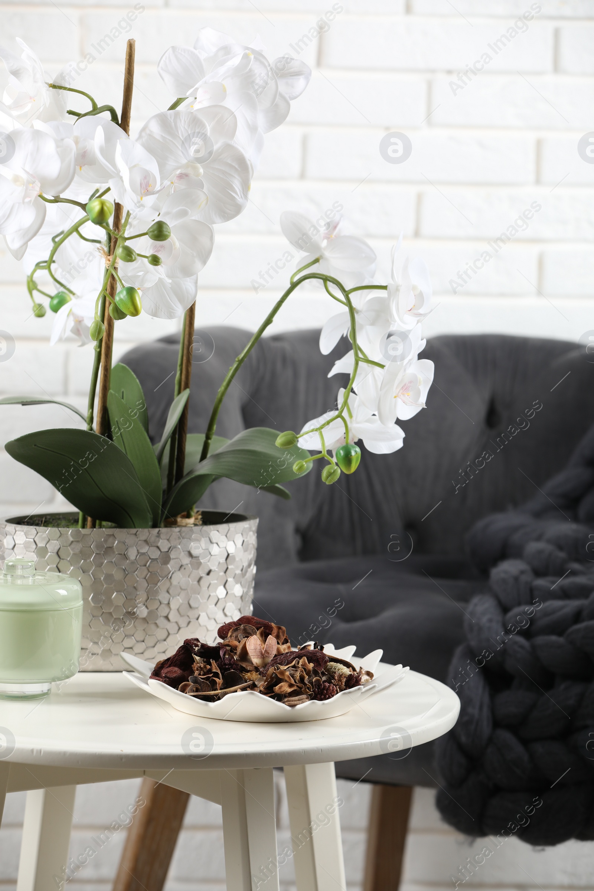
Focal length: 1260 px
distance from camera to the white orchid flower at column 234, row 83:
102 cm.
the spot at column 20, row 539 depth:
110 cm.
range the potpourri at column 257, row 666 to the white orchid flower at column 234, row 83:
47 cm.
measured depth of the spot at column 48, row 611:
101 cm.
